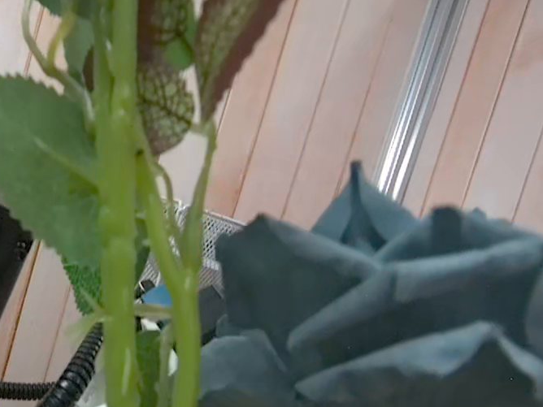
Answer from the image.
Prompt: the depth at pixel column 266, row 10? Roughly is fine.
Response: 95 mm.

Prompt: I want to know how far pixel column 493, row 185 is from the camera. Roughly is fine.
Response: 760 mm.

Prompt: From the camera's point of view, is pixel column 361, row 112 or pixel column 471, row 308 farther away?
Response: Pixel column 361, row 112.

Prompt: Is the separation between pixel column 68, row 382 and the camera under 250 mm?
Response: Yes.

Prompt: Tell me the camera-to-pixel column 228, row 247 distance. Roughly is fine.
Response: 104 mm.

